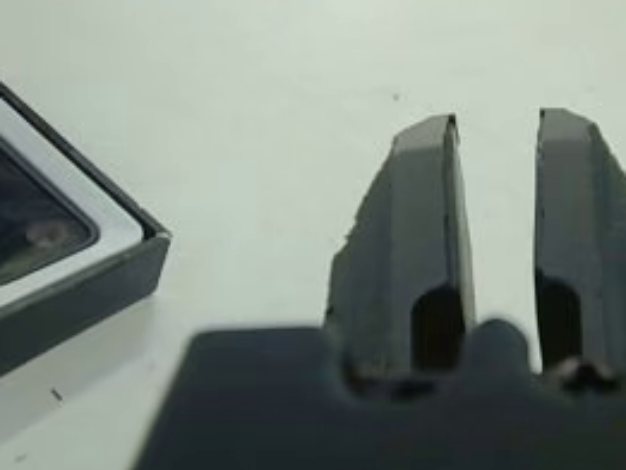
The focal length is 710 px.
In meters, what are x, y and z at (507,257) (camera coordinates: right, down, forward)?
(0.069, 0.009, 0.254)

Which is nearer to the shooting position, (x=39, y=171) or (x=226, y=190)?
(x=39, y=171)

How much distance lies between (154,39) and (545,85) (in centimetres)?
19.7

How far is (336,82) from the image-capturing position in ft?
0.985

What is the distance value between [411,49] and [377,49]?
2.0 cm

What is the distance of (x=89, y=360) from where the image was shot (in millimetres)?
187

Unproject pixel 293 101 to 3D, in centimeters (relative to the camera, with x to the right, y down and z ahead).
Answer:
(-0.8, -5.1, 28.2)

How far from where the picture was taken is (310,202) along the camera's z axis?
24.5 centimetres

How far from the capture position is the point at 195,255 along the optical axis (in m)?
0.217

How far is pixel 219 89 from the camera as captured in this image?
10.77 inches

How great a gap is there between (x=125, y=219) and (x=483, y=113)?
185 mm

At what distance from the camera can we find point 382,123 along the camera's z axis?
289 mm

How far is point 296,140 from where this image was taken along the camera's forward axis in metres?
0.266

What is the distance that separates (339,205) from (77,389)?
0.325 feet

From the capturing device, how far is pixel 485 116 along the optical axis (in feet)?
1.047

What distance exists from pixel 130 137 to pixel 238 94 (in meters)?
0.047

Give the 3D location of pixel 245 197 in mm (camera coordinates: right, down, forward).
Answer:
(-20, -12, 238)

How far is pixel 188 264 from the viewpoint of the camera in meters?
0.213

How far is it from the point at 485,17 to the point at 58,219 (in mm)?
288
